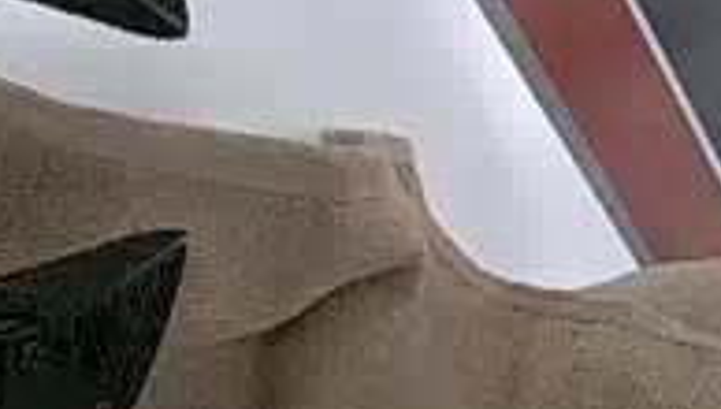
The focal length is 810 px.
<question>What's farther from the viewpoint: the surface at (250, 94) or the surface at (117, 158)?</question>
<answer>the surface at (250, 94)</answer>
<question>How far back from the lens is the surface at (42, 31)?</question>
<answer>about 26.4 cm</answer>
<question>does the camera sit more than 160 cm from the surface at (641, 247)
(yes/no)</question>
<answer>yes</answer>
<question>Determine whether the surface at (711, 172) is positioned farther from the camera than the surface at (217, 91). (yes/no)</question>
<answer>yes</answer>
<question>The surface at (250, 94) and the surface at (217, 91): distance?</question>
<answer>about 1.5 cm</answer>
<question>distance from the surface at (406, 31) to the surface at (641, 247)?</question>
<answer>about 219.1 cm</answer>
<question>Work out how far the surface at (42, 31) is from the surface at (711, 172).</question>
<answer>about 316.2 cm</answer>
